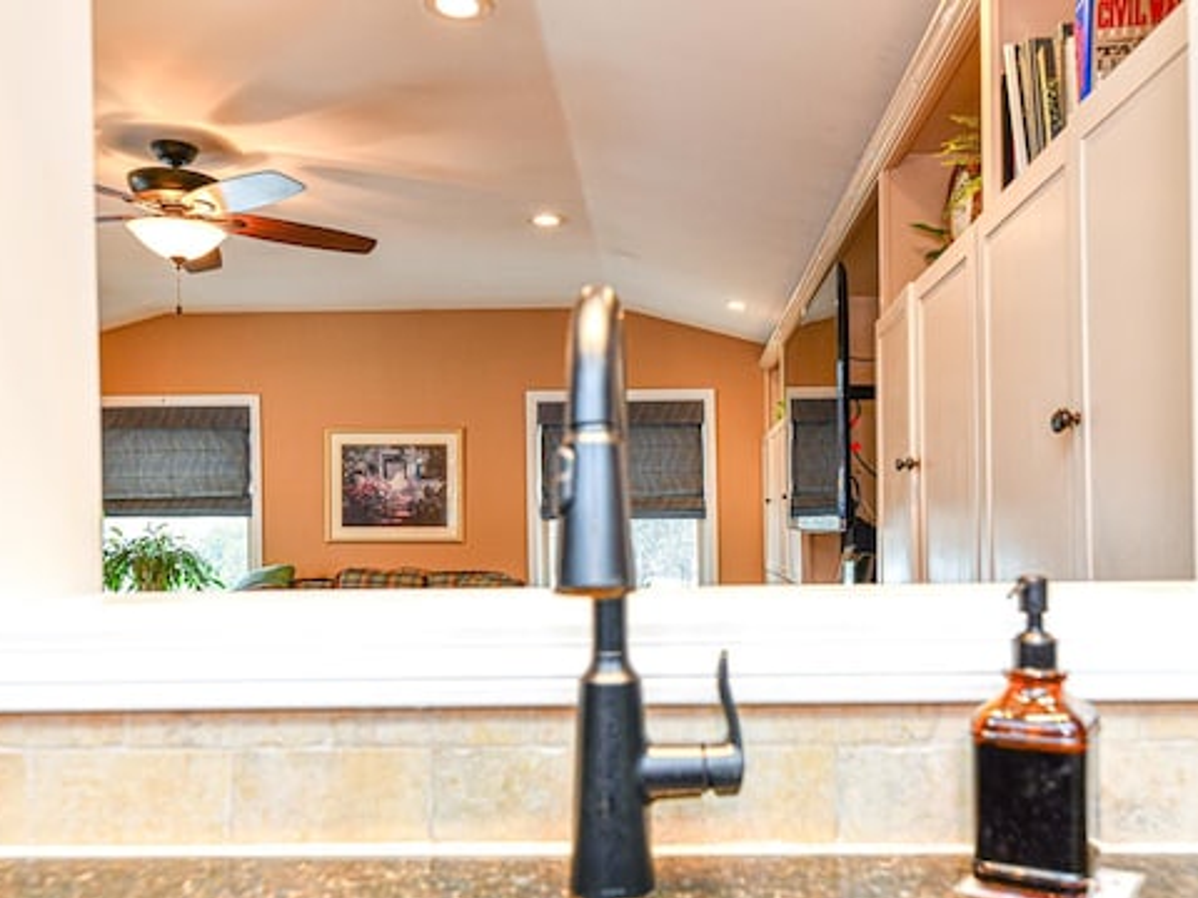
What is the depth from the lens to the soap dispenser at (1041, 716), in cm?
59.0
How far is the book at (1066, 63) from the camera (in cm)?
145.4
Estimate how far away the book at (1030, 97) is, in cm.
156.2
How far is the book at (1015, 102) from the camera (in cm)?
160.5
